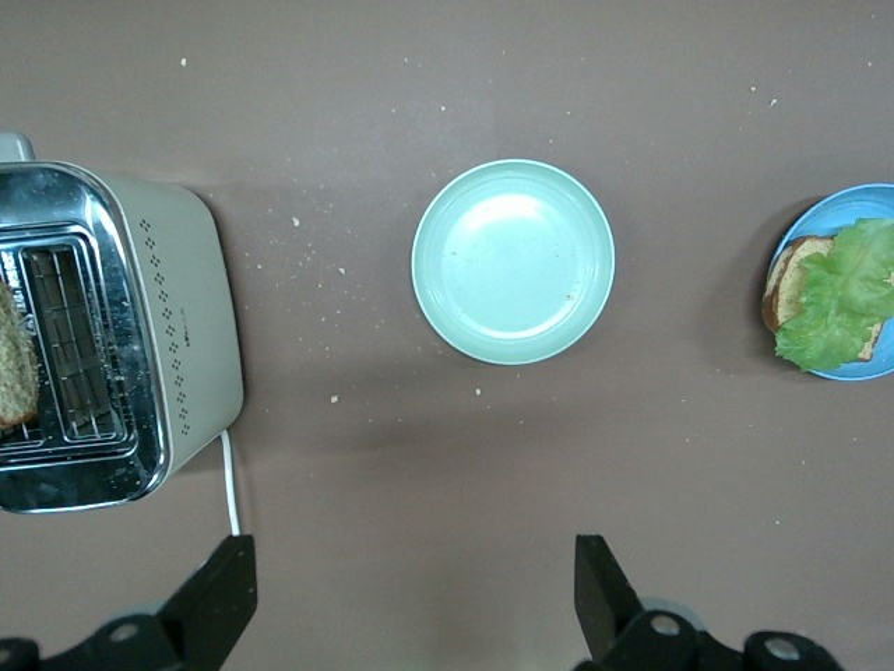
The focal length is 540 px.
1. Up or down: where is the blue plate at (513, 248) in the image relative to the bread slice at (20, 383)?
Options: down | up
up
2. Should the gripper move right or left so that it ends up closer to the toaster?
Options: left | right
left
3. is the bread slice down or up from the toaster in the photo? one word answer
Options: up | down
down
